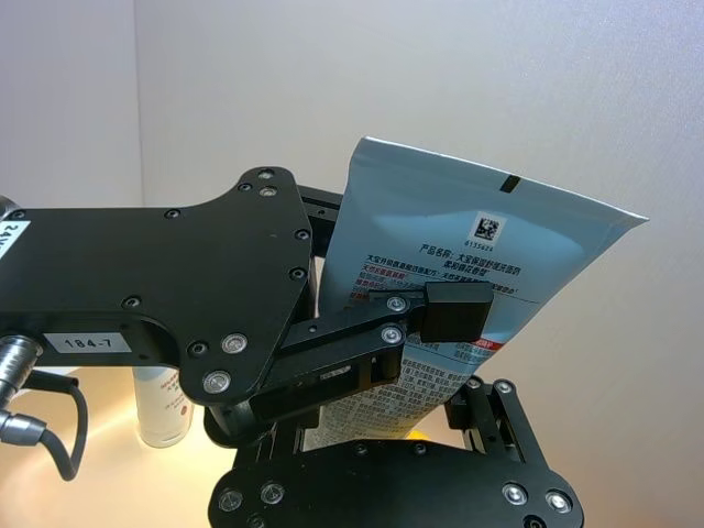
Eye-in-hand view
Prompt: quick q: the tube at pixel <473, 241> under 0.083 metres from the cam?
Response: No.

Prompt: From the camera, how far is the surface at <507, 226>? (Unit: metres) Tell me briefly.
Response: Along the camera's viewing axis, the surface at <507, 226> is 0.105 metres out.

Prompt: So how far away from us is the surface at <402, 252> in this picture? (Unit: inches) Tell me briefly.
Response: The surface at <402, 252> is at a depth of 4.6 inches.

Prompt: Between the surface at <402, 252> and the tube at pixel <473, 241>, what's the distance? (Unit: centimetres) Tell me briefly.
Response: From the surface at <402, 252> to the tube at pixel <473, 241> it is 1.9 centimetres.

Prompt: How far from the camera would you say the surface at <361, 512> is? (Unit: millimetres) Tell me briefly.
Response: The surface at <361, 512> has a depth from the camera of 100 millimetres.

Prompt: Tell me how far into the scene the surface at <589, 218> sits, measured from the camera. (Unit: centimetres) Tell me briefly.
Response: The camera is separated from the surface at <589, 218> by 10.0 centimetres.

